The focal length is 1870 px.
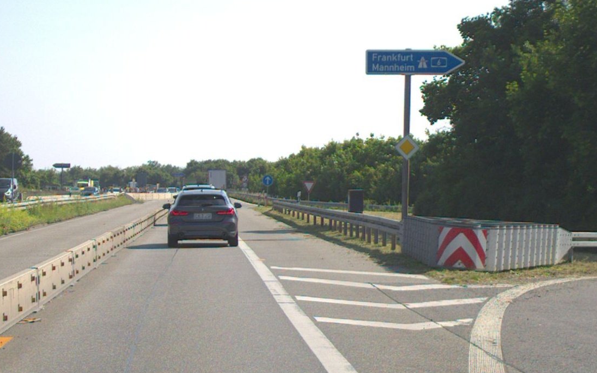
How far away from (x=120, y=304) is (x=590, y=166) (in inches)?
1530

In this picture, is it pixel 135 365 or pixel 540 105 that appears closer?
pixel 135 365

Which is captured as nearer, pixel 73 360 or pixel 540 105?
pixel 73 360

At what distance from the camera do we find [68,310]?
23.4 m

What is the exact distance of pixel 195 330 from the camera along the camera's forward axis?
19.8 metres

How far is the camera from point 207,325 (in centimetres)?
2068

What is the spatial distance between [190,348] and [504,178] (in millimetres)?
49038

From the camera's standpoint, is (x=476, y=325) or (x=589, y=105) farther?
(x=589, y=105)

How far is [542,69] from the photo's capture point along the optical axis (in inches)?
2453

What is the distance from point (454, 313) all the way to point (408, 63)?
3443 centimetres

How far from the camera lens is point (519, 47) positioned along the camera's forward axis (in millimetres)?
71705

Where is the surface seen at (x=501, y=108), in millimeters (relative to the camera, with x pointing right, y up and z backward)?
(7897, 3036, -73060)

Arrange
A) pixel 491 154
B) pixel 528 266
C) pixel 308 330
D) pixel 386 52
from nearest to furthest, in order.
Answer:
pixel 308 330, pixel 528 266, pixel 386 52, pixel 491 154

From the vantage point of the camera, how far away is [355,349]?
59.1ft

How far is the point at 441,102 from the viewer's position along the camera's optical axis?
72.8 m

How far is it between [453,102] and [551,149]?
9.02 meters

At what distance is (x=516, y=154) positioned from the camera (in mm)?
66917

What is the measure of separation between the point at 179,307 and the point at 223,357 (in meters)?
6.84

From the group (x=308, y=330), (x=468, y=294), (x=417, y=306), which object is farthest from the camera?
(x=468, y=294)

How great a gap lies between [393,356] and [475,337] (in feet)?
7.87

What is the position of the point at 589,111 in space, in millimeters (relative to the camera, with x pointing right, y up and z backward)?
(9461, 2407, -61139)

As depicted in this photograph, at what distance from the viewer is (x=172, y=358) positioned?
16.9 m

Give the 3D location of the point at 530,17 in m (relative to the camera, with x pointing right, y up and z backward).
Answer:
(8.68, 6.29, -70.39)
